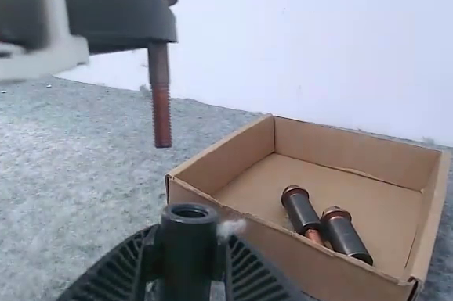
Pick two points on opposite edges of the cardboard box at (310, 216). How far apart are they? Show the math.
Real size ≈ 15.3 cm
Edge pixels: (165, 182), (433, 246)
Size in pixels = √((433 - 165)² + (246 - 182)²) = 276 px
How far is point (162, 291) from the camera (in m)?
0.114
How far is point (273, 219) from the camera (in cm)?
25.4
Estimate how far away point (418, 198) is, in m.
0.277
